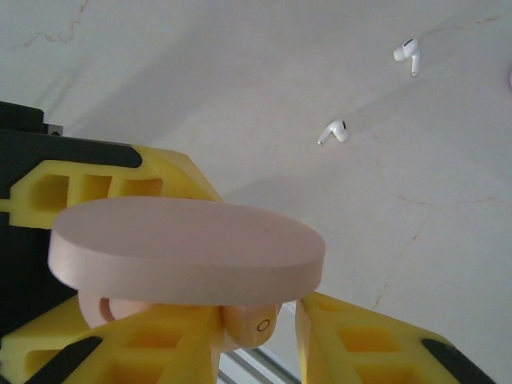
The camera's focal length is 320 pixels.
Looking through the gripper camera, what's the vertical distance between the gripper's aim line and the white earbud at (x=410, y=50) in cm? No need to be exact.
6 centimeters up relative to the gripper axis.
Is the white earbud at (x=410, y=50) still farther away than 50 centimeters along the line the tool tip is pointing? (yes/no)
No.
How far does the white earbud at (x=410, y=50) sit to either side of the jaws in cm? No need to be exact.
My estimate is 14 centimeters right.
